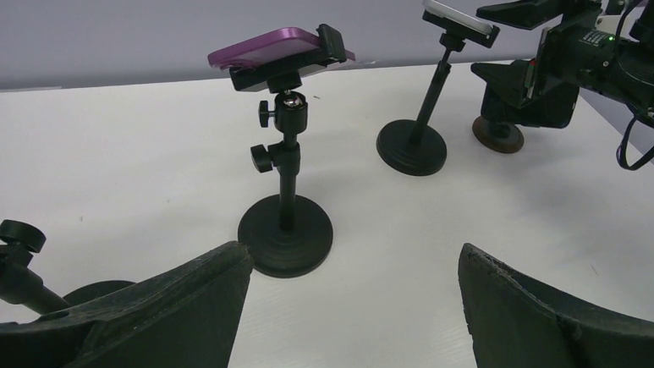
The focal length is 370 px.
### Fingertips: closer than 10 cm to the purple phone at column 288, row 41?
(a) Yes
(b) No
(b) No

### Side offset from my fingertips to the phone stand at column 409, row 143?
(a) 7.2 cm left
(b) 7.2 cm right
(b) 7.2 cm right

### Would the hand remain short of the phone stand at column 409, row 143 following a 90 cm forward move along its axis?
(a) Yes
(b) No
(b) No

